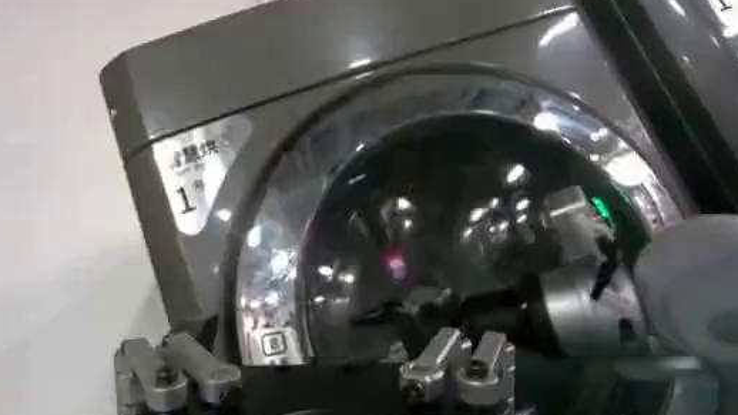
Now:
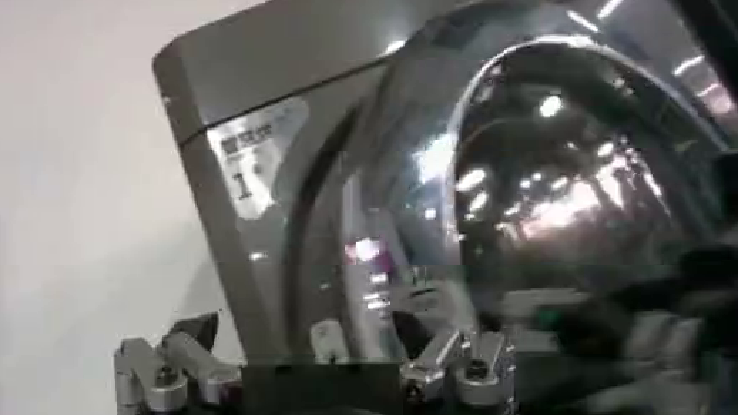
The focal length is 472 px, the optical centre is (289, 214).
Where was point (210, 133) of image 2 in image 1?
[155, 147]
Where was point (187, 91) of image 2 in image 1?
[133, 105]
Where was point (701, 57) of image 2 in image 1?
[622, 95]
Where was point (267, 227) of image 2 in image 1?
[208, 241]
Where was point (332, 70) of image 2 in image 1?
[277, 89]
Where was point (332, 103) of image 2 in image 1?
[276, 121]
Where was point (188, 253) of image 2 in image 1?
[146, 261]
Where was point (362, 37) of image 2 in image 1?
[307, 58]
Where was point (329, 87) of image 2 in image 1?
[274, 106]
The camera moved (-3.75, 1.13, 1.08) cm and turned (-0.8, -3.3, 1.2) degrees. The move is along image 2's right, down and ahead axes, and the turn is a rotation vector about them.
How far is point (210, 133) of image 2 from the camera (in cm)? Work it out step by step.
Match in image 1: (155, 147)
Lens distortion: small
With the camera's turn undone = (155, 147) rotated by (0.8, 3.3, -1.2) degrees = (182, 144)
Disparity in x = 182 − 210 = -28 px
Pixels from centre = 182 − 289 = -107 px
Depth = (focal length × move right − pixels from centre × move ahead) / disparity = (472 × (-3.75) − (-107) × 1.08) / (-28) = (-1770 − (-115.56)) / (-28) = -1654.44 / (-28) = 59.1 cm
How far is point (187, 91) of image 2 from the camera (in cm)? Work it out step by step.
Match in image 1: (133, 105)
Lens distortion: small
With the camera's turn undone = (133, 105) rotated by (0.8, 3.3, -1.2) degrees = (160, 103)
Disparity in x = 160 − 187 = -27 px
Pixels from centre = 160 − 289 = -129 px
Depth = (focal length × move right − pixels from centre × move ahead) / disparity = (472 × (-3.75) − (-129) × 1.08) / (-27) = (-1770 − (-139.32)) / (-27) = -1630.68 / (-27) = 60.4 cm
